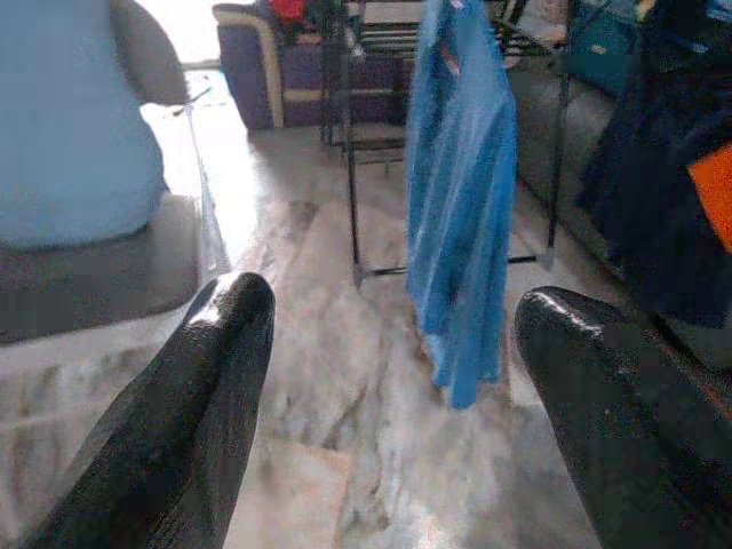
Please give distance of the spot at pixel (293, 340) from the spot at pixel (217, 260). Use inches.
Approx. 12.3 inches
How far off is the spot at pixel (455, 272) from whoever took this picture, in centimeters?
Approx. 65.9 centimeters
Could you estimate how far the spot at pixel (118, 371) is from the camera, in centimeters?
Approx. 98.0 centimeters
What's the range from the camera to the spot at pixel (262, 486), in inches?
Approx. 32.1 inches
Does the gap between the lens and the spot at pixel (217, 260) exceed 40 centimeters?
Yes
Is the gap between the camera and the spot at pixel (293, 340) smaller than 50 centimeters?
No
